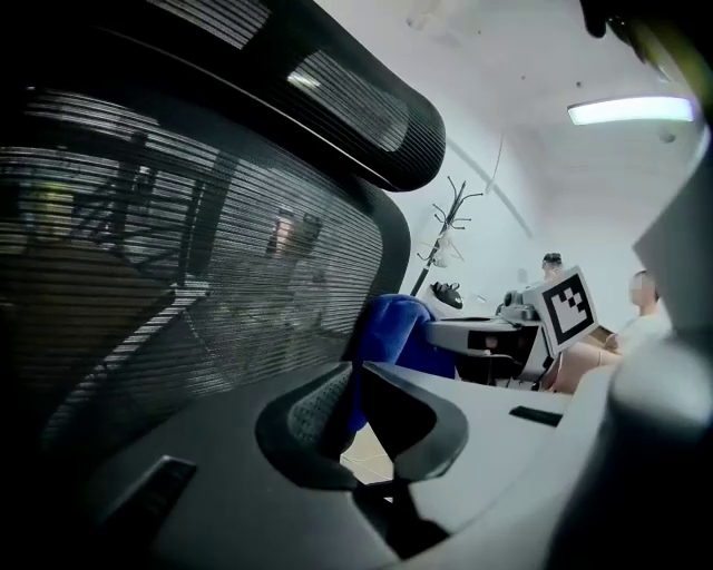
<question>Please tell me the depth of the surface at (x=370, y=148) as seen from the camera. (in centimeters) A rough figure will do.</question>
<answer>Around 13 cm.</answer>
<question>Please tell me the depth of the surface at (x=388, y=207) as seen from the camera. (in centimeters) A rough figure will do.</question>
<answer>Around 21 cm.</answer>
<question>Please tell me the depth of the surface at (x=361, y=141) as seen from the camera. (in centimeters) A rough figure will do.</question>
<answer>Around 12 cm.</answer>
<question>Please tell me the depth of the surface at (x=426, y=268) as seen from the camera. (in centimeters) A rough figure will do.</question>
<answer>Around 132 cm.</answer>
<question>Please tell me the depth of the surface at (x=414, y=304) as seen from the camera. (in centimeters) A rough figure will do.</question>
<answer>Around 19 cm.</answer>
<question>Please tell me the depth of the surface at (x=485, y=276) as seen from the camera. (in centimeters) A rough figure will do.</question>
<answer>Around 171 cm.</answer>
